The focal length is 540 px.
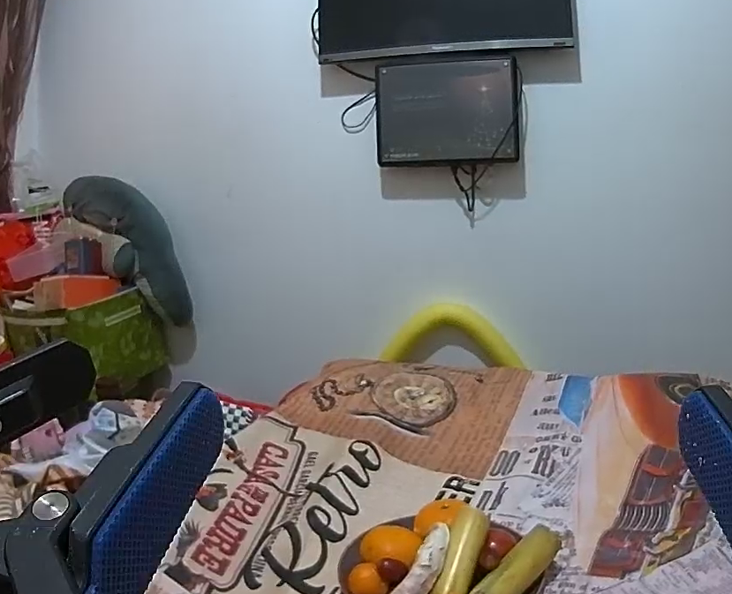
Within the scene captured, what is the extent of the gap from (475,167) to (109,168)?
133.5 cm

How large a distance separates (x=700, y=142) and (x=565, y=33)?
0.494m

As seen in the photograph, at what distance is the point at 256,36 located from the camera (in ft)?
5.190

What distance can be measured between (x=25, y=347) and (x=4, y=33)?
1.170m

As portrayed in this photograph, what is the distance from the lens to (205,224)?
177.5 cm

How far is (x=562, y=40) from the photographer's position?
126.7 cm

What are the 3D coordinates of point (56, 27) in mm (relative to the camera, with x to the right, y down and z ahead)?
(-1345, -1057, 1822)

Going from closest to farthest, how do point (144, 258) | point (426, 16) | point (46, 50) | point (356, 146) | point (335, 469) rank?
point (335, 469)
point (426, 16)
point (356, 146)
point (144, 258)
point (46, 50)

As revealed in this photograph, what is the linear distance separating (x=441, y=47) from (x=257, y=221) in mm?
783

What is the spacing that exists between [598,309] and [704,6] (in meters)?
0.955

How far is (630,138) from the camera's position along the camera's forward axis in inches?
52.53

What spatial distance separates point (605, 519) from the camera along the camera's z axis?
20.83 inches

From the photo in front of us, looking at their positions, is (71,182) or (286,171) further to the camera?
(71,182)

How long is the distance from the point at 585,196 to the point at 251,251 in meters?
1.045

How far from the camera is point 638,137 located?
1.326 m

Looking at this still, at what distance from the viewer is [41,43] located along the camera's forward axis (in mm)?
1860

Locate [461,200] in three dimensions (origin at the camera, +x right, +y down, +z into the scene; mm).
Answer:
(269, -273, 1519)

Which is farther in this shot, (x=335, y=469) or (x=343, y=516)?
(x=335, y=469)

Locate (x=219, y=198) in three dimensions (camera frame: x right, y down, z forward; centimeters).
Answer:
(-48.8, -31.4, 173.8)

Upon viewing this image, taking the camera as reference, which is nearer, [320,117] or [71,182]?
[320,117]

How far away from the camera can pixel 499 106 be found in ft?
4.432

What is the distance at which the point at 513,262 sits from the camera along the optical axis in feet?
4.975

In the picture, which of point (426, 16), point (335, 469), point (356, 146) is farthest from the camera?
point (356, 146)
